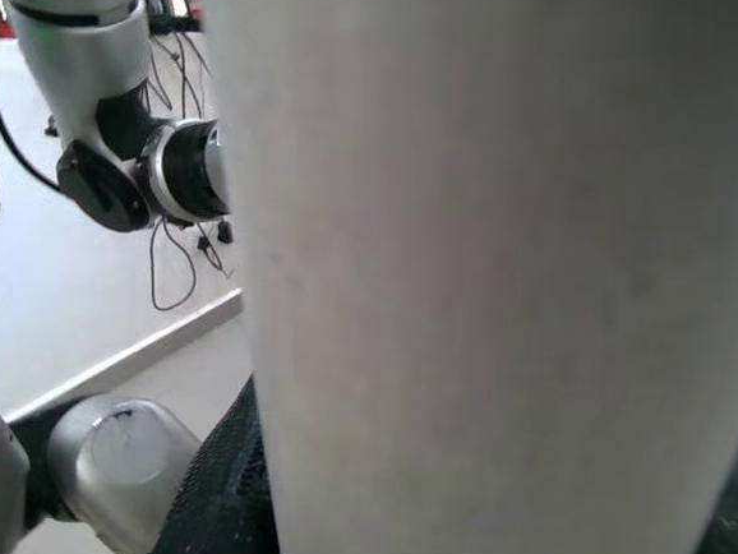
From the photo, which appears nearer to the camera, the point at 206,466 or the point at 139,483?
the point at 206,466

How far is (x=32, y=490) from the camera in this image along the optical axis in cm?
31.1

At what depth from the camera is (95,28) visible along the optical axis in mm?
297

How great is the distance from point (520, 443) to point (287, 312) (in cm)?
2.7

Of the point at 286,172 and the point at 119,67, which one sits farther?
the point at 119,67

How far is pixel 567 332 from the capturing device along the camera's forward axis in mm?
46

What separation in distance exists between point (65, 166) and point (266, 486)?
0.37m

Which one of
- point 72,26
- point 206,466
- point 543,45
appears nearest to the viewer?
point 543,45

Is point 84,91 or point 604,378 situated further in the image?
point 84,91

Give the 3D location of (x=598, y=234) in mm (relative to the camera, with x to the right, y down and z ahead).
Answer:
(19, -4, 42)

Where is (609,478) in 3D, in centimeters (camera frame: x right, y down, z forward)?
(2.5, 2.1, 5.2)

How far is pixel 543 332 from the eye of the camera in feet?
0.15

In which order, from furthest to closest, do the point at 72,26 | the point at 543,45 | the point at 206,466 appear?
the point at 72,26 → the point at 206,466 → the point at 543,45

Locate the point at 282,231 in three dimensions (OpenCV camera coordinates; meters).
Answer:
(-0.008, -0.004, 0.050)

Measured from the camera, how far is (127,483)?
1.000 feet

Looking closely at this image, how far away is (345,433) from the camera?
2.17 inches

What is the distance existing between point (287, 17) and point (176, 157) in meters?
0.33

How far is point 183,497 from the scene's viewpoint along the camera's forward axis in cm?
6.6

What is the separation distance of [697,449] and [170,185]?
0.35m

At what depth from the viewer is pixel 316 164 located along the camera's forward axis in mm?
45

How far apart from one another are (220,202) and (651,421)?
1.090ft

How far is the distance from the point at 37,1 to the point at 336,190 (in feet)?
1.06

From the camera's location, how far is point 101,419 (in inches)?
12.49
